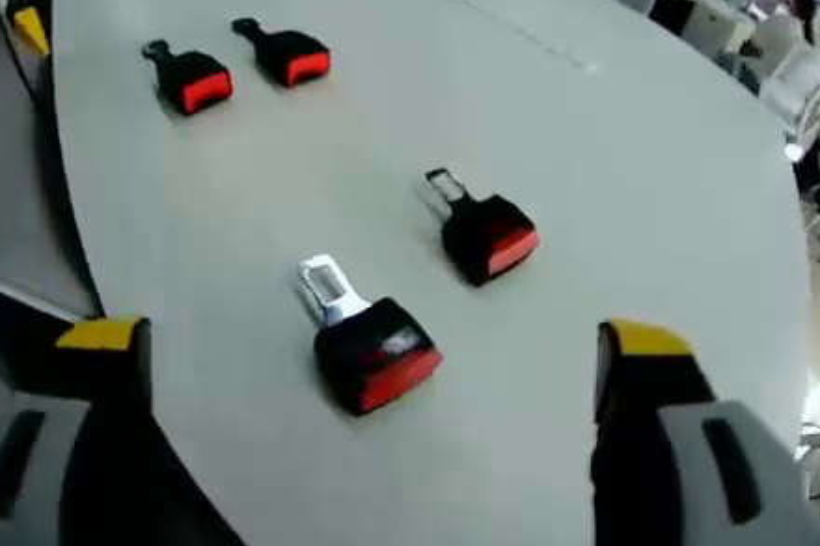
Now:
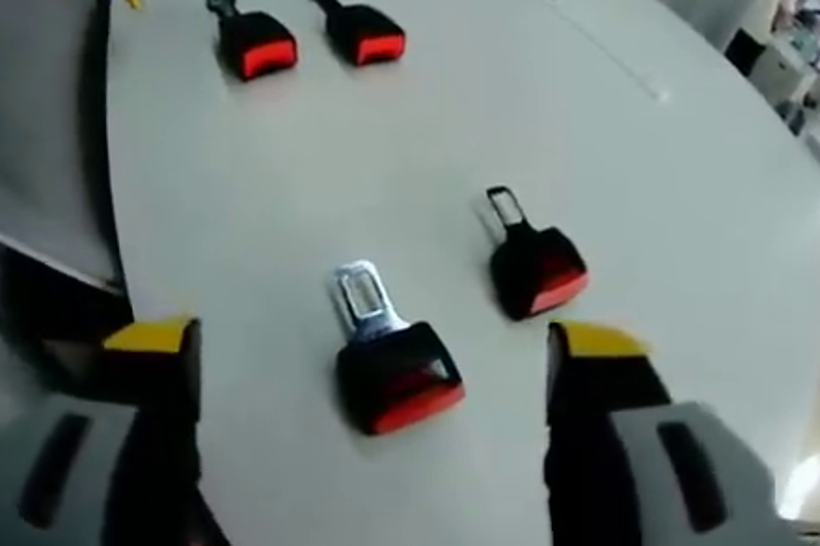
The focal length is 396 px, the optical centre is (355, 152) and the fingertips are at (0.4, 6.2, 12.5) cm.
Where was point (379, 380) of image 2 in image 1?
[355, 359]
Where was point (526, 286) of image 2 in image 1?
[480, 252]
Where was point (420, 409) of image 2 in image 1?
[401, 380]
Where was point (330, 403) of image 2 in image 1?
[314, 388]
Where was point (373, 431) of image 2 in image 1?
[361, 409]
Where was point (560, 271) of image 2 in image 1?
[508, 232]
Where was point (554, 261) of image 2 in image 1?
[501, 225]
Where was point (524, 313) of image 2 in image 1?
[484, 278]
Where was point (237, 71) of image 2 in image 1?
[179, 108]
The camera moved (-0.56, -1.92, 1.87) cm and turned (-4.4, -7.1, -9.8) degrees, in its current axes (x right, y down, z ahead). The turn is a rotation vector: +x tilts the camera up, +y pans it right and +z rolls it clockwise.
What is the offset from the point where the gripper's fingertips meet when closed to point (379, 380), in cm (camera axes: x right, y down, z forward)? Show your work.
Same point in image 1: (355, 359)
Lens distortion: too large to triangulate
Depth ≈ 15.2 cm
Right of the camera ≈ 1.1 cm
Down from the camera ≈ 10.0 cm
Offset = (right, down, depth) - fingertips = (1.1, 10.0, 15.2) - (0.4, 6.2, 12.5) = (0.7, 3.8, 2.7) cm
Between the fingers? no
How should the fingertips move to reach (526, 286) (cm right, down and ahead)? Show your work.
Same point in image 1: (480, 252)
Lens distortion: too large to triangulate
Depth ≈ 19.2 cm
Right of the camera ≈ 9.3 cm
Down from the camera ≈ 7.2 cm
Offset = (right, down, depth) - fingertips = (9.3, 7.2, 19.2) - (0.4, 6.2, 12.5) = (8.9, 1.0, 6.7) cm
Between the fingers? no
